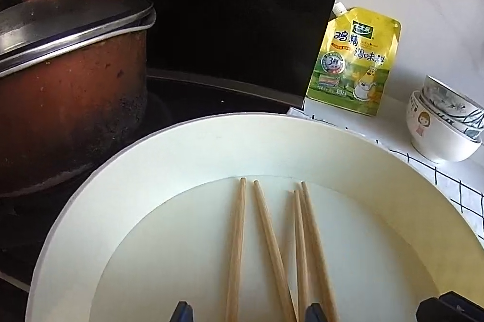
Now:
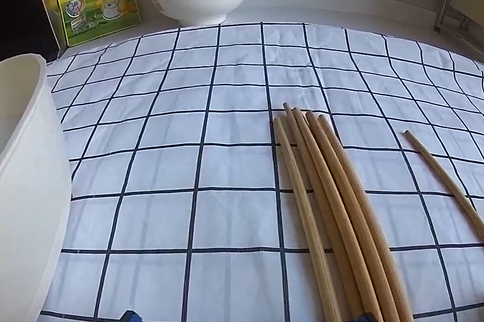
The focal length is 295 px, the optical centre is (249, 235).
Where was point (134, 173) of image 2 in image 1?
hidden
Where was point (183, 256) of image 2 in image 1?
out of view
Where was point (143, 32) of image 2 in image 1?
[385, 135]
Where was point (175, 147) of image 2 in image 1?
hidden
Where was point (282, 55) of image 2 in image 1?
out of view
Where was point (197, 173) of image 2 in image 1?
out of view
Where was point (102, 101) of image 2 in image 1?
hidden
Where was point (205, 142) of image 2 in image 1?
hidden
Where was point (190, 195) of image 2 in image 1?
out of view
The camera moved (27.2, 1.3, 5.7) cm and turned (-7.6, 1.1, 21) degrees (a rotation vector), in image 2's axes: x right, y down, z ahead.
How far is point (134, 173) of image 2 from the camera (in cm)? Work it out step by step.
Match in image 1: hidden, so can't triangulate
Depth by eye ≈ 17.5 cm
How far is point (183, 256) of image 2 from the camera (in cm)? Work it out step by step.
Match in image 1: out of view, so can't triangulate
Depth by eye ≈ 14.5 cm
